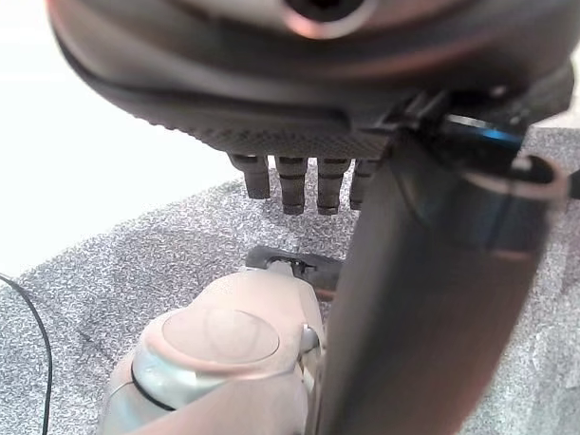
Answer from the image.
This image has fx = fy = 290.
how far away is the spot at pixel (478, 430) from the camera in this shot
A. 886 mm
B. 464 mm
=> B.
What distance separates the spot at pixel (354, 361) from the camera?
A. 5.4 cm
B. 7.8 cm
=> B.
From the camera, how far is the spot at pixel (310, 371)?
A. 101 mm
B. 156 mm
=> B.
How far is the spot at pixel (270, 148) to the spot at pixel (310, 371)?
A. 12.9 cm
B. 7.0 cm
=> A.
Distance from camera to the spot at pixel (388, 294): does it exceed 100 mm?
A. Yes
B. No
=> B.
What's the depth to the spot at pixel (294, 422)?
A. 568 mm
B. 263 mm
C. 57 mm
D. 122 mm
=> D.
